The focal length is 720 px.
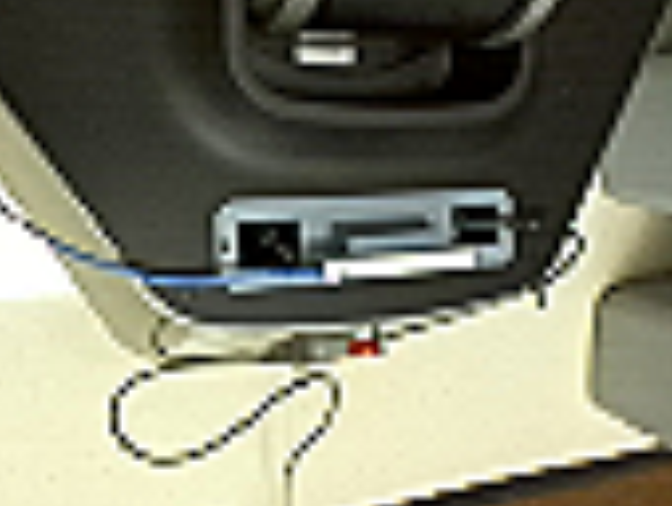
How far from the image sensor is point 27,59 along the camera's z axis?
15.19 inches

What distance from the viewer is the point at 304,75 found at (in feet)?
1.621

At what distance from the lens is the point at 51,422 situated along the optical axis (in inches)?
30.17

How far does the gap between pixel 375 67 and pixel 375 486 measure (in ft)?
2.100

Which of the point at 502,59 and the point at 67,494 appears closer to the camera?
the point at 502,59

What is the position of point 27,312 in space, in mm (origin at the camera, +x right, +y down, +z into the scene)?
(-321, 62, 740)

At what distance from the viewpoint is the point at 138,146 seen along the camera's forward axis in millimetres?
411

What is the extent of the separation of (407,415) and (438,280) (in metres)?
0.508

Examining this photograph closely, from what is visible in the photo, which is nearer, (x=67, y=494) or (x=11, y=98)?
(x=11, y=98)

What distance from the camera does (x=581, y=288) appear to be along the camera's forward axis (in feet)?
3.550

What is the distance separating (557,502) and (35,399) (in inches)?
32.41

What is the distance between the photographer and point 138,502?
0.824 m

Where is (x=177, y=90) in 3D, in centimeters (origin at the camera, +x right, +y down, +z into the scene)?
(-9.1, -9.2, 41.5)

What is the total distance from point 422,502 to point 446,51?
0.701 meters

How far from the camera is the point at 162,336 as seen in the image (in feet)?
1.874

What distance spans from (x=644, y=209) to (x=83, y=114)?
939 millimetres

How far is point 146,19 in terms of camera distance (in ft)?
1.329

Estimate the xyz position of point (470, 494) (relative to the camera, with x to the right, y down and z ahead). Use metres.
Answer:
(0.201, 0.362, 1.059)

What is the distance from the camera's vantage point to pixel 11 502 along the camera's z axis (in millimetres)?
762

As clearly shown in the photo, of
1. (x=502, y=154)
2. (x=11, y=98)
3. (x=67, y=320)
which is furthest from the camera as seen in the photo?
(x=67, y=320)

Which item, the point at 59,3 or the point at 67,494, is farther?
the point at 67,494

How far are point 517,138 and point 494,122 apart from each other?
0.081ft

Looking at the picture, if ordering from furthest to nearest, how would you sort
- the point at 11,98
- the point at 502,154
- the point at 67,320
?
the point at 67,320
the point at 502,154
the point at 11,98
